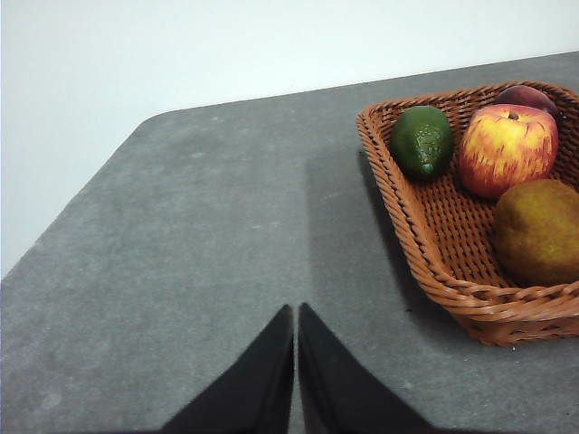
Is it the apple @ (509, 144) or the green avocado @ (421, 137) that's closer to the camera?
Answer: apple
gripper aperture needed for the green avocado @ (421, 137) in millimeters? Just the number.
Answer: 54
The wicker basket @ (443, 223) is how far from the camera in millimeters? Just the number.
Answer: 324
